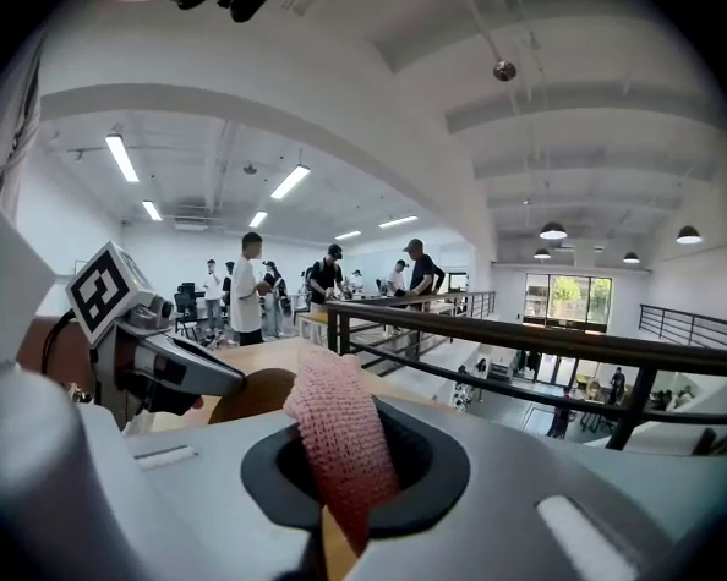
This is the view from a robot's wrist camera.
<question>From where this photo was taken, how far away is the point at (266, 225) in m? A rough figure will do. Answer in JSON.</question>
<answer>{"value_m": 5.7}</answer>
<question>Which is farther away in this picture, the point at (333, 292) or the point at (261, 242)? Answer in JSON.</question>
<answer>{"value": "point at (333, 292)"}</answer>
<question>What depth would a depth sensor at the camera report for the point at (313, 177) in m? A rough figure will do. Answer in JSON.</question>
<answer>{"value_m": 3.9}</answer>
<question>Could you estimate how much farther the point at (326, 223) is from the camera than the point at (250, 218) in m? A rough figure will do. Answer in JSON.</question>
<answer>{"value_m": 1.7}</answer>
<question>From the camera, how far is the point at (463, 195) in m? A rough figure will do. Answer in JSON.</question>
<answer>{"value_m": 2.9}</answer>
